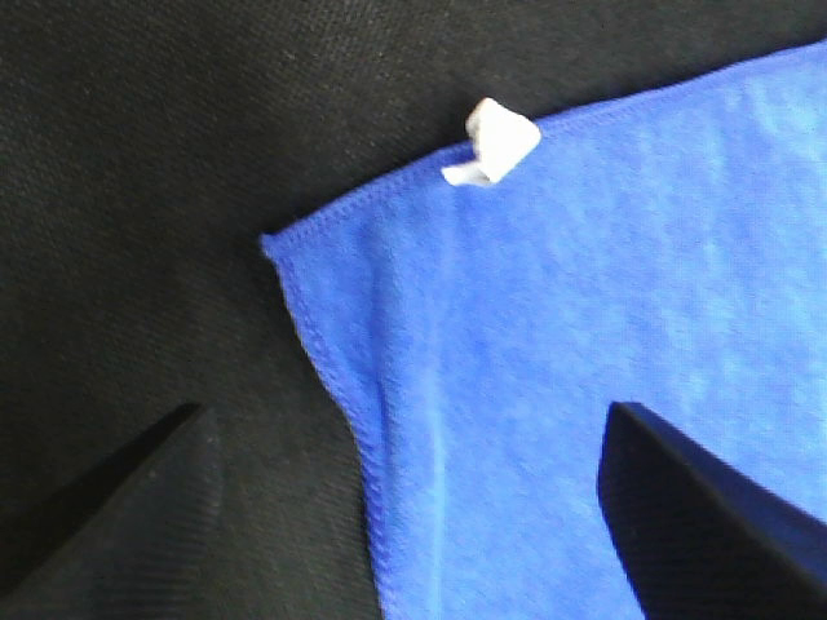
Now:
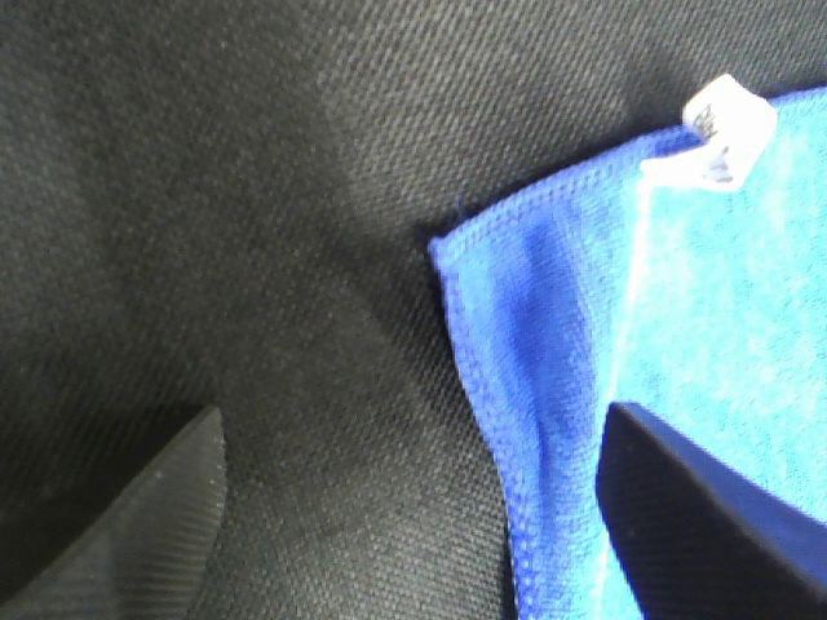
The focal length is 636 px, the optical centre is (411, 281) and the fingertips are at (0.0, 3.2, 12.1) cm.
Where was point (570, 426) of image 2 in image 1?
[397, 383]
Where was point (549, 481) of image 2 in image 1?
[388, 430]
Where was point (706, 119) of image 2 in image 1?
[476, 135]
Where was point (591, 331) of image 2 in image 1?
[407, 305]
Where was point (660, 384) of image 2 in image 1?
[486, 350]
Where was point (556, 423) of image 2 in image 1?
[387, 381]
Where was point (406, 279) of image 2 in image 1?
[255, 268]
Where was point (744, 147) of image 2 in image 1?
[505, 153]
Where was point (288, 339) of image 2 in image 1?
[156, 321]
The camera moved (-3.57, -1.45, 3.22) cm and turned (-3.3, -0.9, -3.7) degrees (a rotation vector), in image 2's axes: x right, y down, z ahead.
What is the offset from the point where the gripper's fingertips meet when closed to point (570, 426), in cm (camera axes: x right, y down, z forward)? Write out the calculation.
Match in image 1: (397, 383)
Lens distortion: small
With the camera's turn undone = (397, 383) rotated by (3.3, 0.9, 3.7) degrees = (402, 345)
Disparity in x = 402 - 570 = -168 px
Pixels from centre = 402 - 411 = -9 px
Depth = (focal length * move right - pixels from centre * move ahead) / disparity = (636 * (-3.57) - (-9) * 3.22) / (-168) = (-2270.52 - (-28.98)) / (-168) = -2241.54 / (-168) = 13.3 cm
Right of the camera = (x - centre x) * depth / focal length = (570 - 411) * 13.3 / 636 = 3.3 cm
Down from the camera = (y - centre y) * depth / focal length = (426 - 281) * 13.3 / 636 = 3.0 cm
Offset = (right, down, depth) - fingertips = (3.3, 3.0, 13.3) - (0.0, 3.2, 12.1) = (3.3, -0.2, 1.2) cm
Is that point where the fingertips would close? maybe
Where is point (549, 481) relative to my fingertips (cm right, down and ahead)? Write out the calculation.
Match in image 1: (388, 430)
Lens distortion: small
With the camera's turn undone = (388, 430) rotated by (3.3, 0.9, 3.7) degrees = (390, 390)
Disparity in x = 390 - 549 = -159 px
Pixels from centre = 390 - 411 = -21 px
Depth = (focal length * move right - pixels from centre * move ahead) / disparity = (636 * (-3.57) - (-21) * 3.22) / (-159) = (-2270.52 - (-67.62)) / (-159) = -2202.9 / (-159) = 13.9 cm
Right of the camera = (x - centre x) * depth / focal length = (549 - 411) * 13.9 / 636 = 3.0 cm
Down from the camera = (y - centre y) * depth / focal length = (481 - 281) * 13.9 / 636 = 4.4 cm
Offset = (right, down, depth) - fingertips = (3.0, 4.4, 13.9) - (0.0, 3.2, 12.1) = (3.0, 1.2, 1.8) cm
Is that point where the fingertips would close? maybe
